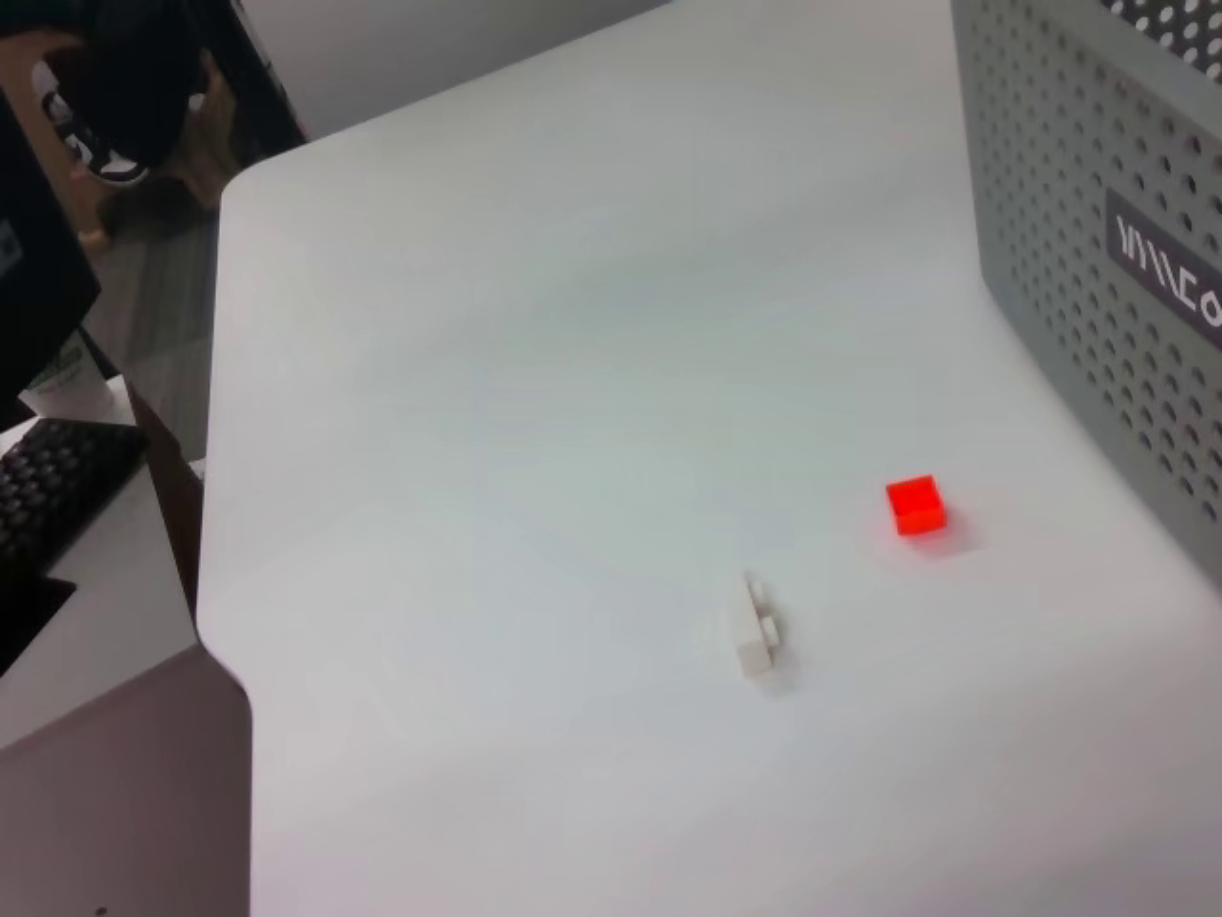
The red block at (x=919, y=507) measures 1.6 cm across.
